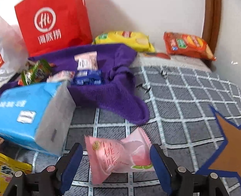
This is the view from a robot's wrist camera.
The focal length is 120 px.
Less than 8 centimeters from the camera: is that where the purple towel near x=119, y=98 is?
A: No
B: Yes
A: No
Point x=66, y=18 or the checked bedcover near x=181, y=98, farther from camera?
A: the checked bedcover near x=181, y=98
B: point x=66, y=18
B: point x=66, y=18
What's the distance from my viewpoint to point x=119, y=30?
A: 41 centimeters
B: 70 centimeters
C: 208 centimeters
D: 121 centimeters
A: 41 centimeters
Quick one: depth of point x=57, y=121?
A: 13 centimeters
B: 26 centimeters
A: 13 centimeters
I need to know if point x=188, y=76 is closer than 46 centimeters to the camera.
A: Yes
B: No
A: Yes
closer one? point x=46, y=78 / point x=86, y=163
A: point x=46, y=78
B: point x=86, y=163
B: point x=86, y=163
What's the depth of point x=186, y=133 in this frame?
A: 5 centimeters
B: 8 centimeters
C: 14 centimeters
C: 14 centimeters
